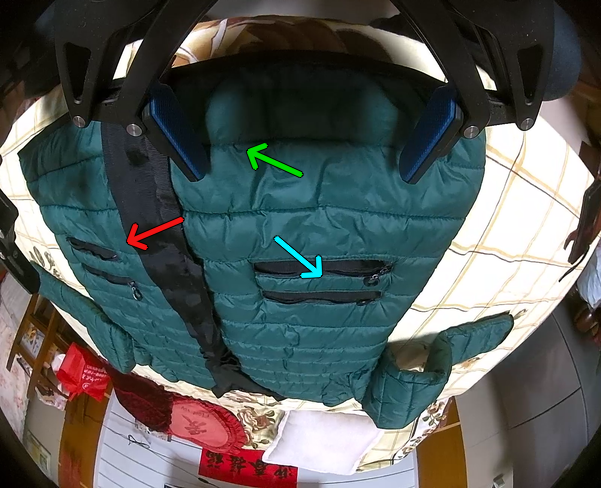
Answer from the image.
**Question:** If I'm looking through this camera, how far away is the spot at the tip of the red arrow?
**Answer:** ~15.3 cm.

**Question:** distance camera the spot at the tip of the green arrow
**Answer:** ~11.4 cm.

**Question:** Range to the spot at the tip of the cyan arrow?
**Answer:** ~18.2 cm.

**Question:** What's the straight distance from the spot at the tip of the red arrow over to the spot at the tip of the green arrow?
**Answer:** ~13.1 cm.

